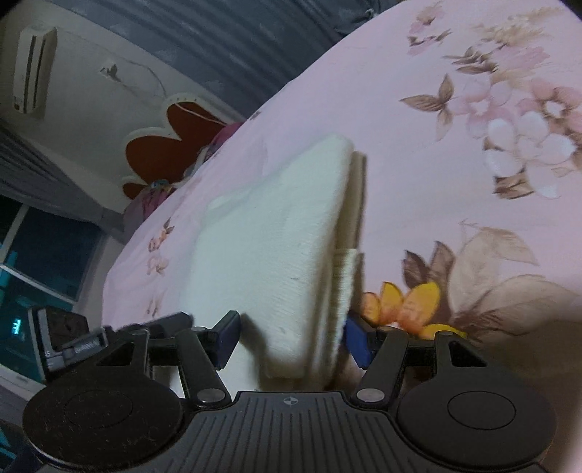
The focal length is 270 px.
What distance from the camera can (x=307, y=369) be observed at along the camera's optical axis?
0.395 feet

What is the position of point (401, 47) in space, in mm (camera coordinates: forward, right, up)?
(205, 116, 214)

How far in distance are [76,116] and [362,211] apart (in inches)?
98.01

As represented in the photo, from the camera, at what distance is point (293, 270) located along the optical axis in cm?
13.6

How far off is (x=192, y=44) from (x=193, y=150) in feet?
2.681

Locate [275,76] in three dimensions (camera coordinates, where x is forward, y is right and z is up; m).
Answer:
(1.260, -0.083, 0.970)

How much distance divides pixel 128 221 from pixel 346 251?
2.330 metres

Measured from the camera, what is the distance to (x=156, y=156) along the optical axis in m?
1.842

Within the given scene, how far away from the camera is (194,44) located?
107.3 cm

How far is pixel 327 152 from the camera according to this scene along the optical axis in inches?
6.28

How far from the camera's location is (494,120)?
0.115 metres

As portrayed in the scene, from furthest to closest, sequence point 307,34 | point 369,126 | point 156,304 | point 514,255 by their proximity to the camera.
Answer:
point 307,34 > point 156,304 > point 369,126 > point 514,255

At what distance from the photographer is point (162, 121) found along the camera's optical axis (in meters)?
1.586

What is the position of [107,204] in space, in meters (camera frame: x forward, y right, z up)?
(2.110, -1.738, 0.455)

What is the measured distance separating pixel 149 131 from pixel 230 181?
1.800m

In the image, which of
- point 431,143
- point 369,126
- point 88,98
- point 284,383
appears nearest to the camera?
point 284,383

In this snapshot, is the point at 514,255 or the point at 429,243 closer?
the point at 514,255

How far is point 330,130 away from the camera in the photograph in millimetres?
237

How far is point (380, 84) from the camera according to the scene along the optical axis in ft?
0.691

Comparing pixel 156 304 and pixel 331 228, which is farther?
pixel 156 304

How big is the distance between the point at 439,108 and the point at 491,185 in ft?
0.261

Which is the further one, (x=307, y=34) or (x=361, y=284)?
(x=307, y=34)

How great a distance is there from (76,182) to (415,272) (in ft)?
9.349
